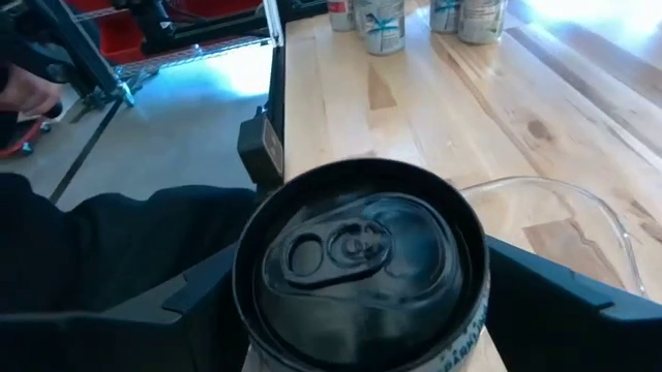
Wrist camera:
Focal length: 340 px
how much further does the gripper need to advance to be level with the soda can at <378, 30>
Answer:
40.1 cm.
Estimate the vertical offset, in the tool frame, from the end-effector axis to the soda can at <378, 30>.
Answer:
9.5 cm up.
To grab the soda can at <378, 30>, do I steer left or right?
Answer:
Right.
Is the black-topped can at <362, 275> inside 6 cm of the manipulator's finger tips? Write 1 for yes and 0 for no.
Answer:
1
